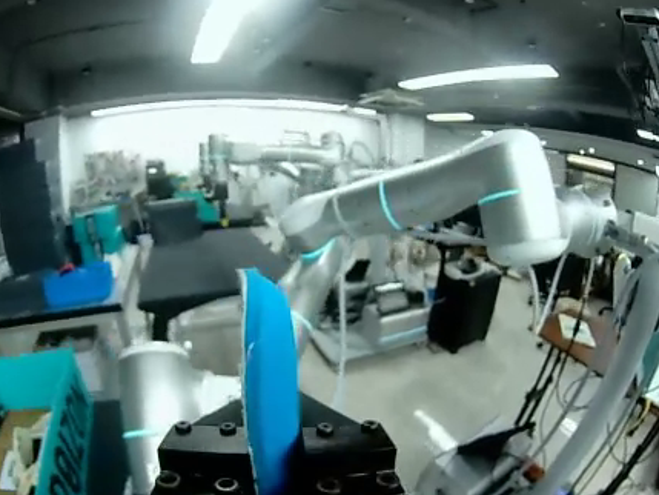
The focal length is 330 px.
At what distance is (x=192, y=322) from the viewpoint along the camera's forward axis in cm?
249.0

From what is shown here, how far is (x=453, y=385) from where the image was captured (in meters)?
1.803

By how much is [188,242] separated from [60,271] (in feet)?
3.063

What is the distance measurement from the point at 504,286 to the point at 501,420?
2812 mm

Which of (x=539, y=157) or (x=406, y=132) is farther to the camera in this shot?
(x=406, y=132)

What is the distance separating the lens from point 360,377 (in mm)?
1870

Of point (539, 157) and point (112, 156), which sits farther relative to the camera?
point (112, 156)

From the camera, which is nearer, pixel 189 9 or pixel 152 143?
pixel 189 9

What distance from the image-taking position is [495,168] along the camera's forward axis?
15.04 inches

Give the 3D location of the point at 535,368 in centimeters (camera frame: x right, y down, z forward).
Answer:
(157.4, 82.4, 194.7)

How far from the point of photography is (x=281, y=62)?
5.693 metres

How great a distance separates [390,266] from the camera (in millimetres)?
2294

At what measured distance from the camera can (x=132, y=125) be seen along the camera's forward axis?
5357 mm

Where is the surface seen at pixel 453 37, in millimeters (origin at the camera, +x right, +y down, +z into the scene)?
(1738, -2781, 3415)

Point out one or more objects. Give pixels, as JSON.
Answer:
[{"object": "shoebox", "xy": [5, 448]}, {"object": "insole", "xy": [269, 426]}]

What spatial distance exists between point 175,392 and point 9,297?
140.7 cm

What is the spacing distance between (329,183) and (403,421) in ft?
4.492

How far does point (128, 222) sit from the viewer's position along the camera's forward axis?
18.049 feet
